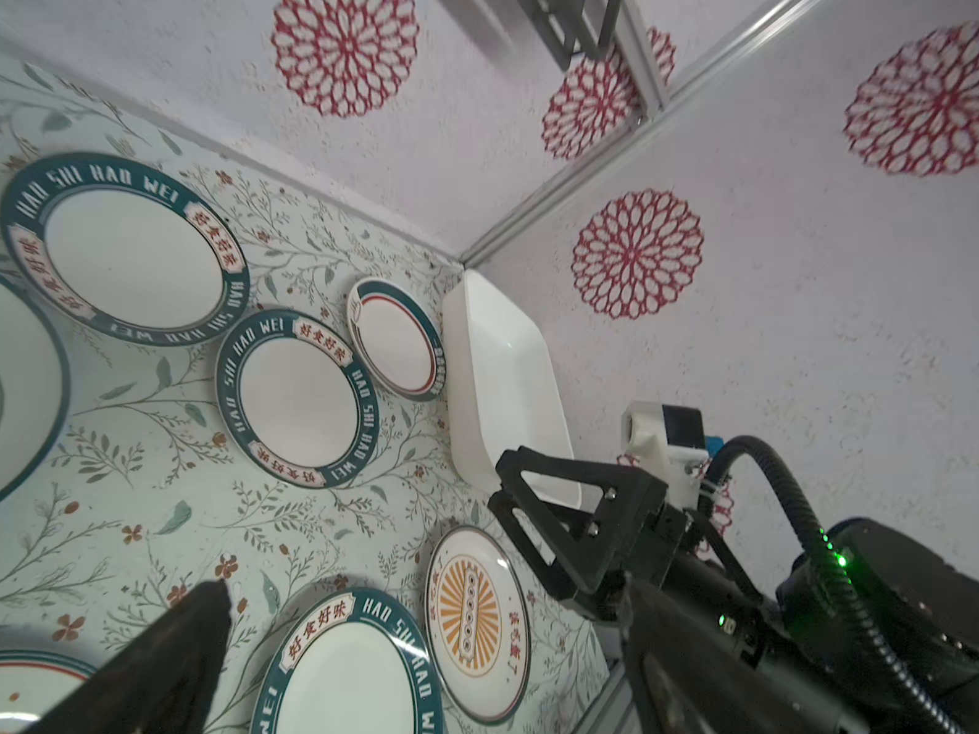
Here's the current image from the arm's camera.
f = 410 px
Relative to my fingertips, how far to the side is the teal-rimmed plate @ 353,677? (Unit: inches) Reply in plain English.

The TCP must translate sideways to align with the teal-rimmed plate @ 353,677, by 2.5 in to the left.

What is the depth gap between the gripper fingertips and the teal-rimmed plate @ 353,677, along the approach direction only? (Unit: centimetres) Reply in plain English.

The along-axis distance from the fingertips to the teal-rimmed plate @ 353,677 works out to 13.8 cm.

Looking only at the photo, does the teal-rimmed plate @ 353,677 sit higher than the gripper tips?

No.

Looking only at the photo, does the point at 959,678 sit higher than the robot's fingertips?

No.

